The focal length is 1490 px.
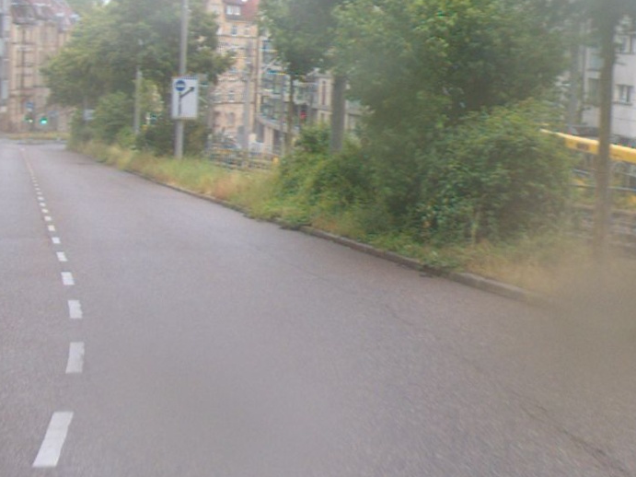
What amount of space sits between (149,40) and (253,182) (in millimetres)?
26091

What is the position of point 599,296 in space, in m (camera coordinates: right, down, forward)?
(2.56, 0.52, 13.41)

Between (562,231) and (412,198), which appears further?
(412,198)

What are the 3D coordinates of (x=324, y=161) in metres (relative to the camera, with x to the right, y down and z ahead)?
(0.14, -1.54, 31.41)

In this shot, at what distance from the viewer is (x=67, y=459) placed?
765 centimetres

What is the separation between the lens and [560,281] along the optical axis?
1452cm

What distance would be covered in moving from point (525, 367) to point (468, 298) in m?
4.55

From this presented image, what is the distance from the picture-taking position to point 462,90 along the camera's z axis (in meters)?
20.9

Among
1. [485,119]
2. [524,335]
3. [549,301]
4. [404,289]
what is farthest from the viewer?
[485,119]

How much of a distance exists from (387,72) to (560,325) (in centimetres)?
881

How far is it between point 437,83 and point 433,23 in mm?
800

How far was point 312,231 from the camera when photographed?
1009 inches

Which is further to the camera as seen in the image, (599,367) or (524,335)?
(524,335)

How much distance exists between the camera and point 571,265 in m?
14.9

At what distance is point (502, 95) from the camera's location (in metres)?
20.7

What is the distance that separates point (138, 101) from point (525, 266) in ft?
193

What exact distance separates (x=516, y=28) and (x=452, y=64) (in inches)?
44.6

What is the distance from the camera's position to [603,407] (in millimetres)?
8870

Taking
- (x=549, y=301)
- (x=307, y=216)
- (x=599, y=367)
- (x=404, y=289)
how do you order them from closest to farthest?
1. (x=599, y=367)
2. (x=549, y=301)
3. (x=404, y=289)
4. (x=307, y=216)

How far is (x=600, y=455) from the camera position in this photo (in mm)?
7567

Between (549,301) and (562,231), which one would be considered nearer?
(549,301)

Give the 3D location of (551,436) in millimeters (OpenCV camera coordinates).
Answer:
(1259, 1019, 7990)

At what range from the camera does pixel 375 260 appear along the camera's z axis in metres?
20.0
